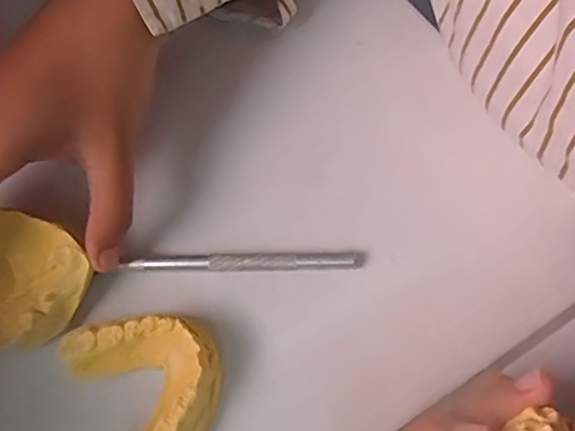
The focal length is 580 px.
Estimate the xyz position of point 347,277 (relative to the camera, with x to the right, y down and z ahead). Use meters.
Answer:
(0.028, 0.028, 0.265)

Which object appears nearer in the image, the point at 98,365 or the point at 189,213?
the point at 98,365

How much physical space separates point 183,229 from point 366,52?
138 mm

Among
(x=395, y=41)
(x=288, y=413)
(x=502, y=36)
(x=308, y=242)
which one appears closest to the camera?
(x=502, y=36)

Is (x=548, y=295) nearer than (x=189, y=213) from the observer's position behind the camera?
Yes

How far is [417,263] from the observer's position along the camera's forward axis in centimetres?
26.4

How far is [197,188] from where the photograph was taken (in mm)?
292

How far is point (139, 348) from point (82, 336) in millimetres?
24

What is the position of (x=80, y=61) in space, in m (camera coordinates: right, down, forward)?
(-0.081, -0.061, 0.230)

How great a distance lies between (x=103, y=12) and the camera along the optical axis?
0.234 meters

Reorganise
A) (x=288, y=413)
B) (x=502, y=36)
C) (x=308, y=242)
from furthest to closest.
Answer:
(x=308, y=242), (x=288, y=413), (x=502, y=36)

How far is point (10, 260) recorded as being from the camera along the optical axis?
263 mm

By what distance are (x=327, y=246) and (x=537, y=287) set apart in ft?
0.313

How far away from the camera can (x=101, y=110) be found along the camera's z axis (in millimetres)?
238

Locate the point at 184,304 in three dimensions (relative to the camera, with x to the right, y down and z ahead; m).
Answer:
(-0.046, 0.040, 0.267)

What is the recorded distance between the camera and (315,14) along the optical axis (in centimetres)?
32.3

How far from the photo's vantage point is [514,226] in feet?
0.853

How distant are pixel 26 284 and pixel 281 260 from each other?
4.40 inches

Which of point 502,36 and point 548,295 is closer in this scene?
point 502,36

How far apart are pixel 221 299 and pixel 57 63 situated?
0.120 meters

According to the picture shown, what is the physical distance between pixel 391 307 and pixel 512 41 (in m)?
0.123

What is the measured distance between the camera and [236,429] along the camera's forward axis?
9.68 inches

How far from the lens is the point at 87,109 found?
234mm
